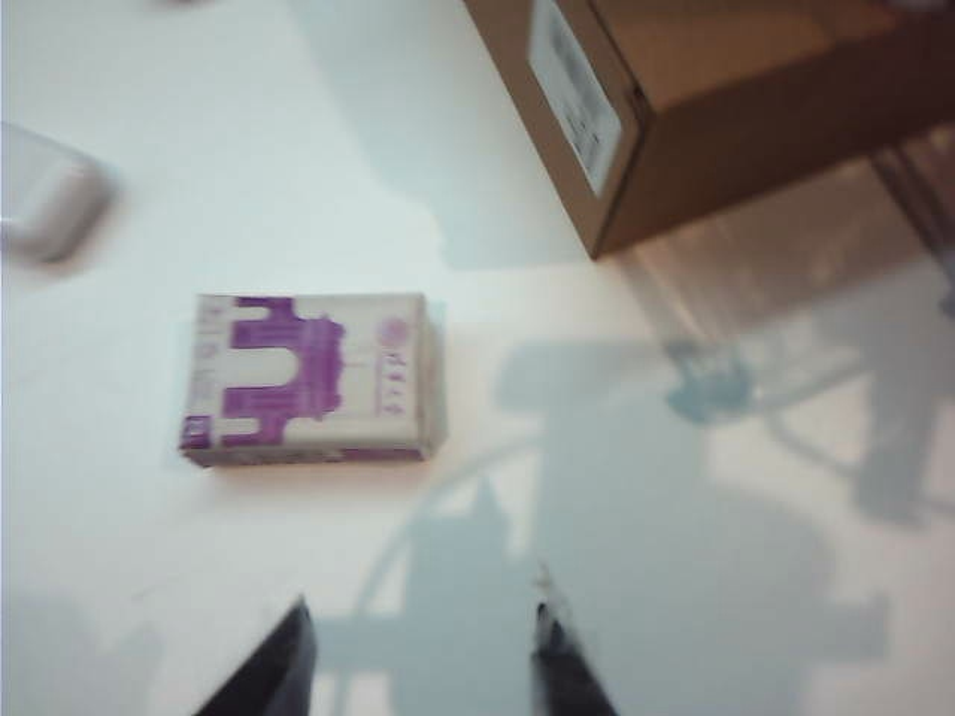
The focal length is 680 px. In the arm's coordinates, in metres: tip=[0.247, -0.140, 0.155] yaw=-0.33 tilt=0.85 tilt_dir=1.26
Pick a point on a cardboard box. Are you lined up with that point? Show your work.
Cardboard box: pixel (667, 111)
Going straight down, the gripper lands at: (465, 613)
Gap right in the picture ≈ 0.052 m
Gap up in the picture ≈ 0.128 m
Picture right, in the arm's axes = (cos(yaw), sin(yaw)) = (cos(-0.33), sin(-0.33)) = (0.946, -0.324)
Picture up, in the arm's axes = (-sin(yaw), cos(yaw)) = (0.324, 0.946)
Move = gap right × picture right + gap up × picture up = 0.052 × (0.946, -0.324) + 0.128 × (0.324, 0.946) = (0.091, 0.104) m
Target = tip + move = (0.247, -0.140) + (0.091, 0.104) = (0.338, -0.036) m
Length of the move = √(0.091² + 0.104²) = 0.138 m
Lined up (within 0.02 m)? 0.138 ≥ 0.02, so no
